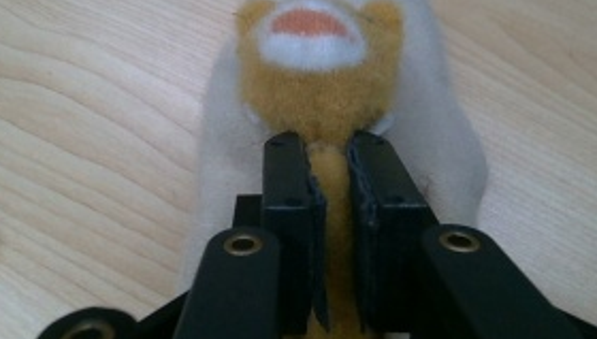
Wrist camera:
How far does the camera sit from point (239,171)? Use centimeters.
15.5 cm from the camera.
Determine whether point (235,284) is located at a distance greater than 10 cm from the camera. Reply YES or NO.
NO
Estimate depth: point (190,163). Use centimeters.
About 17.1 cm from the camera.
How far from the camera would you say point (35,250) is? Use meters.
About 0.157 m from the camera.
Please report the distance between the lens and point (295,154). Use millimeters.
The camera is 95 mm from point (295,154).
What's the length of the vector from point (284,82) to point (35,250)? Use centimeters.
I'd say 10.5 cm.
